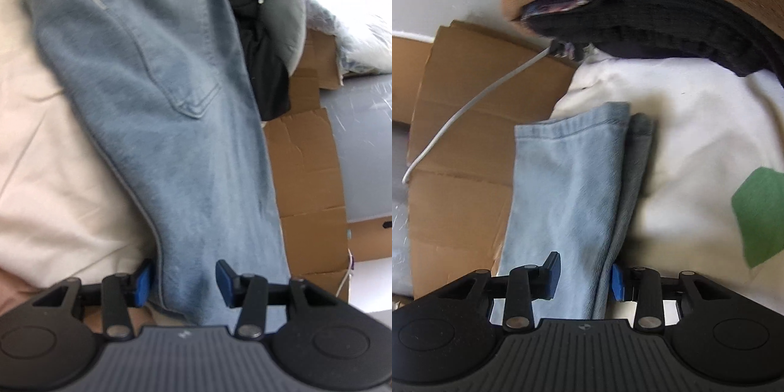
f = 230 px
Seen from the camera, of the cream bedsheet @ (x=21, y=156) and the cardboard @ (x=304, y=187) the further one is the cardboard.
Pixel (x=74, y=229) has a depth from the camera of 98 millimeters.
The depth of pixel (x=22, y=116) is 77 millimeters.
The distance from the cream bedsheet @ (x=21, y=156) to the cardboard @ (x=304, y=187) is 702 millimeters.
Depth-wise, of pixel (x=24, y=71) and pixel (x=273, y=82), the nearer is pixel (x=24, y=71).
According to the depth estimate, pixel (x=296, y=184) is 650 millimeters from the camera.
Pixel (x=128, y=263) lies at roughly 128 millimeters from the camera.
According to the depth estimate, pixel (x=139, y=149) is 123 millimeters from the camera.
